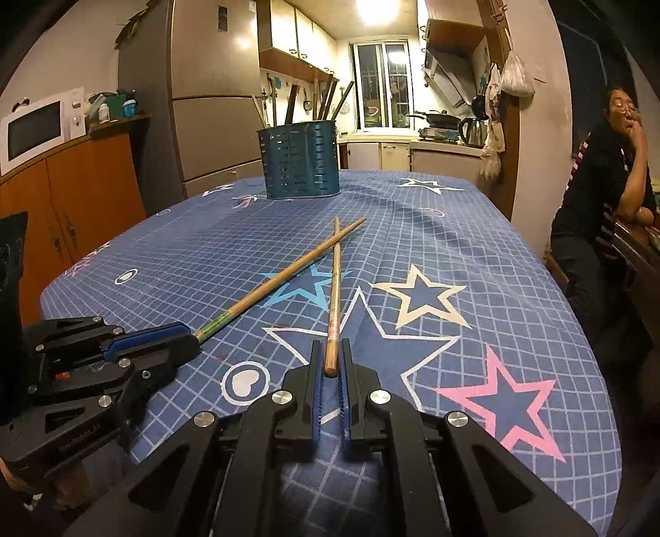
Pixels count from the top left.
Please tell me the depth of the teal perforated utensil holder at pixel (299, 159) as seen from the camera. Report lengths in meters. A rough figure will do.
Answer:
0.41 metres.
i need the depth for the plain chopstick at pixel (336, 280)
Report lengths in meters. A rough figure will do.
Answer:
0.18 metres.
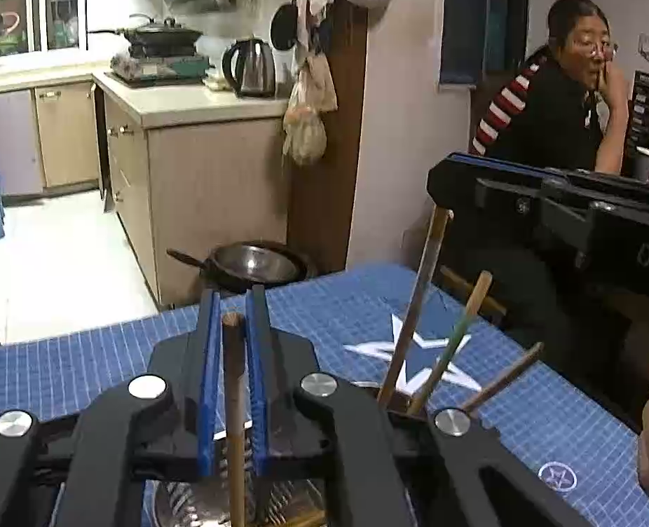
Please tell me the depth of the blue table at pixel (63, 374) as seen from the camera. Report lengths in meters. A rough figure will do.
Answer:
0.37 metres.
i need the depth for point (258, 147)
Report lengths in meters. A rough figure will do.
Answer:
1.38 metres.
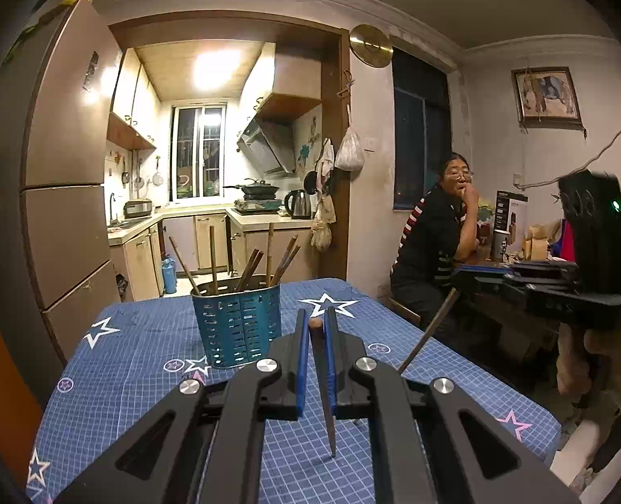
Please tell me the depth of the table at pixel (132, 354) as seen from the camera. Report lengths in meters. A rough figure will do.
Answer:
0.37 metres.
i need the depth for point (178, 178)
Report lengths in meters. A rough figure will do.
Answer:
2.95 metres.
